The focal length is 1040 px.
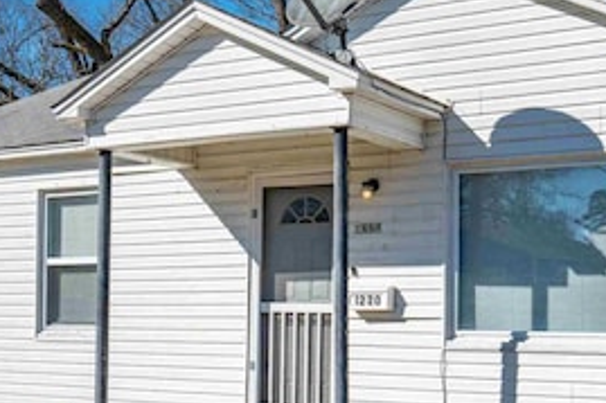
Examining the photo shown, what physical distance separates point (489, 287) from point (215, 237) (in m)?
2.60

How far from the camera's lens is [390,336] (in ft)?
26.5

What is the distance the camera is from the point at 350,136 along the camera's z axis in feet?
25.3

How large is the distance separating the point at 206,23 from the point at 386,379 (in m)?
3.03

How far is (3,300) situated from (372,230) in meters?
4.44

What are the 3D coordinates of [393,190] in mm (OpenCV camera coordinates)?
(713, -87, 8196)

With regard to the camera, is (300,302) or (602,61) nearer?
(602,61)

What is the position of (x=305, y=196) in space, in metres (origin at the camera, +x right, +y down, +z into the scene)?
(0.03, -0.03, 8.82)

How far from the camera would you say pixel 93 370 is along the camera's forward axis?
10002mm

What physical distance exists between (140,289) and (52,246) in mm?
1456

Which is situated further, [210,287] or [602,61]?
[210,287]

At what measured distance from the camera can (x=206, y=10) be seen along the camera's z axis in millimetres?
7997

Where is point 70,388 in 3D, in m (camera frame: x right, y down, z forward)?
(-2.21, 1.81, 10.19)

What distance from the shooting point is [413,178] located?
26.6 ft

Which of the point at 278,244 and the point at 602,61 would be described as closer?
the point at 602,61

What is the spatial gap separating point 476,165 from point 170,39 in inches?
99.2

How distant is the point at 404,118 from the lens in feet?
25.8

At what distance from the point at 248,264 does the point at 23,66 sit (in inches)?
922

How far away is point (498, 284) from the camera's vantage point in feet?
25.3

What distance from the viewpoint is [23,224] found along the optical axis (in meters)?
10.8

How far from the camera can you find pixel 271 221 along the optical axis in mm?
8985
